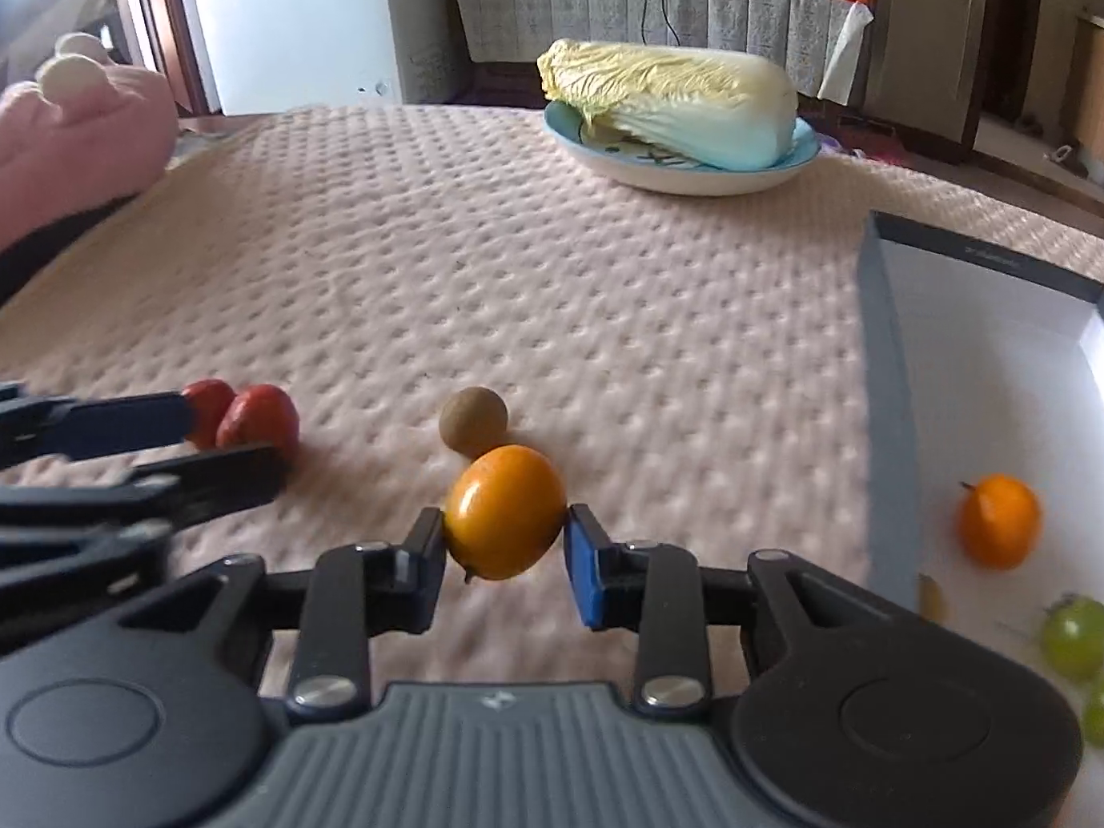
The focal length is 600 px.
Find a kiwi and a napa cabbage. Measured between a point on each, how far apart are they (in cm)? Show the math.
Kiwi: pixel (474, 418), depth ≈ 21.4 cm
Napa cabbage: pixel (676, 102), depth ≈ 35.4 cm
Difference in the image plane ≈ 23.4 cm
Depth difference = 35.4 - 21.4 = 14.0 cm
Distance = sqrt(difference in the image plane^2 + depth difference^2) = sqrt(23.4^2 + 14.0^2) = 27.3 cm
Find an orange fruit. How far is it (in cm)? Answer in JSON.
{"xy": [506, 510], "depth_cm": 13.1}
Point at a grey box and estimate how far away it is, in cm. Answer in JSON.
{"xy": [885, 396], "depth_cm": 19.2}
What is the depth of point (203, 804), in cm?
3.7
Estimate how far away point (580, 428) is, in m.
0.23
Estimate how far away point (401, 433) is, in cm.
23.4
